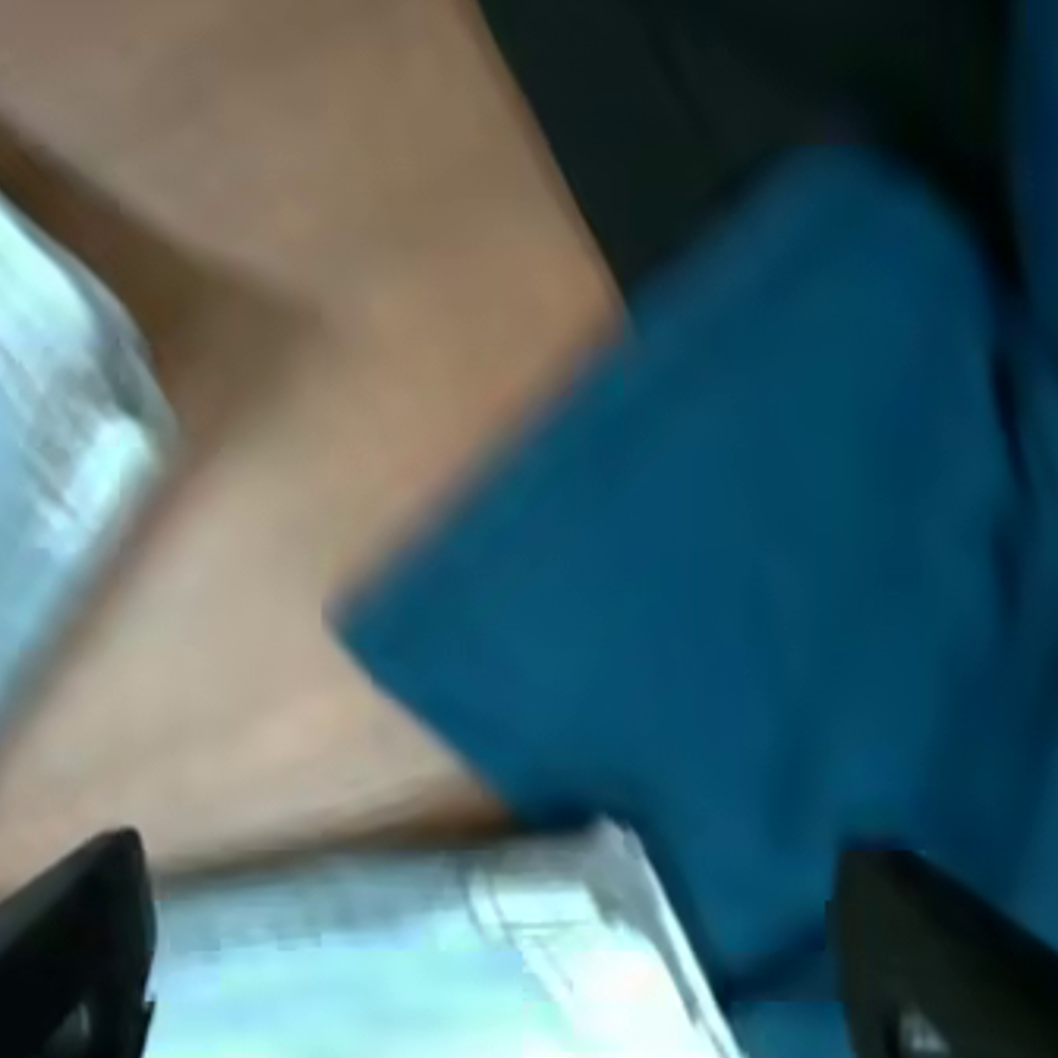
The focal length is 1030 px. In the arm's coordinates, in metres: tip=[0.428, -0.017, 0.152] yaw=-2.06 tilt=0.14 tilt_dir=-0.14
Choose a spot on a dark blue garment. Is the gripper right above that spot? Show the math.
Dark blue garment: at (1021, 587)
Going straight down, the gripper lands at: (549, 458)
Error right in the picture ≈ 0.107 m
Error up in the picture ≈ -0.022 m
Picture right, in the arm's axes = (cos(yaw), sin(yaw)) = (cos(-2.06), sin(-2.06)) = (-0.470, -0.883)
Picture up, in the arm's axes = (-sin(yaw), cos(yaw)) = (0.883, -0.470)
Move = error right × picture right + error up × picture up = 0.107 × (-0.470, -0.883) + (-0.022) × (0.883, -0.470) = (-0.070, -0.084) m
Goal = tip + move = (0.428, -0.017) + (-0.070, -0.084) = (0.358, -0.101) m
Distance to move = √((-0.070)² + (-0.084)²) = 0.109 m
Lined up (within 0.02 m)? 0.109 ≥ 0.02, so no
